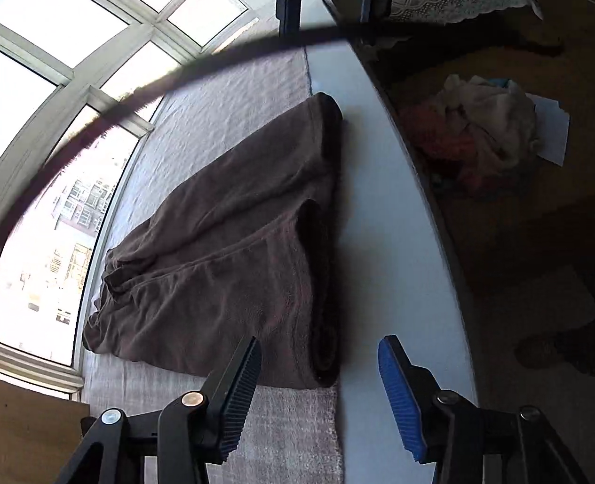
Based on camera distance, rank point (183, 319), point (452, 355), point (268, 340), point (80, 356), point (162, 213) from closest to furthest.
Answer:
1. point (452, 355)
2. point (268, 340)
3. point (183, 319)
4. point (162, 213)
5. point (80, 356)

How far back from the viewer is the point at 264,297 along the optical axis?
195 mm

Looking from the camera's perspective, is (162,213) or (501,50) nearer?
(162,213)

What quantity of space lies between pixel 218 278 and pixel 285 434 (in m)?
0.132

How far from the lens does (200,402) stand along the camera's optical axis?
0.232 ft

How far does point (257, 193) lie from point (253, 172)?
32 mm

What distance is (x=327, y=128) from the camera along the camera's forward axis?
0.744 feet

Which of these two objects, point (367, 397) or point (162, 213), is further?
point (162, 213)

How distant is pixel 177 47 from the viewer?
1196 mm

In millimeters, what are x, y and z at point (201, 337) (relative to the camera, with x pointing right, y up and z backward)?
(-83, -80, -227)

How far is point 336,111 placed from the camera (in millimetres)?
237

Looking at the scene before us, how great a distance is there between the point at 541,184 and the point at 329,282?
1.569 ft

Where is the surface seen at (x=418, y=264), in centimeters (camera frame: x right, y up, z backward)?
(6.6, -1.2, -14.7)

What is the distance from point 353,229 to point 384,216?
0.075 ft

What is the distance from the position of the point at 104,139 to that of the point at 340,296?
1026 millimetres

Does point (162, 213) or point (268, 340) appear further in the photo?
point (162, 213)

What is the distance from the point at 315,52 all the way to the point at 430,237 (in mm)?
355

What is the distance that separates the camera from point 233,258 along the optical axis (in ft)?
0.734

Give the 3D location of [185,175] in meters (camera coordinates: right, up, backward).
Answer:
(-0.186, 0.111, -0.443)

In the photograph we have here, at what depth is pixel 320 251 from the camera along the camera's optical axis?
0.583ft

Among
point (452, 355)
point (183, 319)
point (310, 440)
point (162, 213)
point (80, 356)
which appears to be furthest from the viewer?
point (80, 356)

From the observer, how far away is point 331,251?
19.2 centimetres

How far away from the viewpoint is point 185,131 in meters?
0.588
